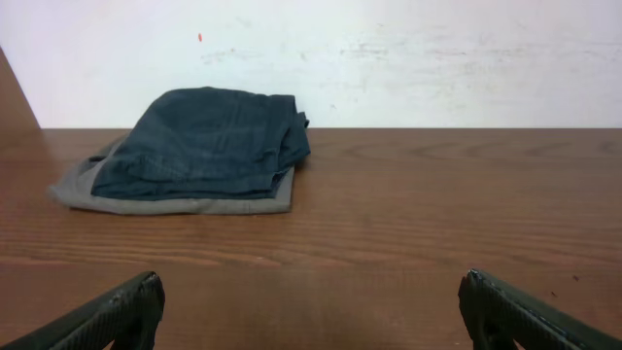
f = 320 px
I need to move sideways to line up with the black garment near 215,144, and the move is 14.0cm to the left.
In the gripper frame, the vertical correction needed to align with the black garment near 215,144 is 8.6cm down.
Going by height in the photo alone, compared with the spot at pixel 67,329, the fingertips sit higher.
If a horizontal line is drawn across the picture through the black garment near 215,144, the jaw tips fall below it.
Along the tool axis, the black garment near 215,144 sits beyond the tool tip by 35.4cm.
